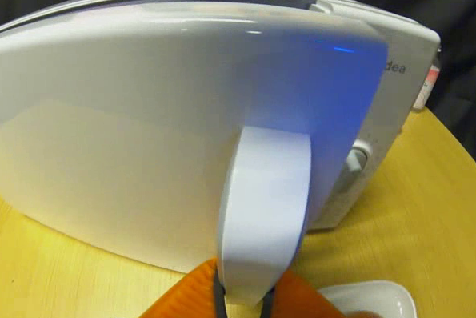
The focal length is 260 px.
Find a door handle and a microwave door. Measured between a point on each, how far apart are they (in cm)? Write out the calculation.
Door handle: at (266, 215), depth ≈ 7.6 cm
Microwave door: at (150, 102), depth ≈ 9.1 cm
Gap across the image ≈ 6.1 cm
Depth gap = 9.1 − 7.6 = 1.5 cm
Straight-line distance = √(gap across the image² + depth gap²) = √(6.1² + 1.5²) = 6.3 cm
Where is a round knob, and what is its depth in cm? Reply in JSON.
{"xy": [357, 161], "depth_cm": 15.8}
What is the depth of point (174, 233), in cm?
15.0
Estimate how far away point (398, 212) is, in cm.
28.3
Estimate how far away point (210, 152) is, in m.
0.103
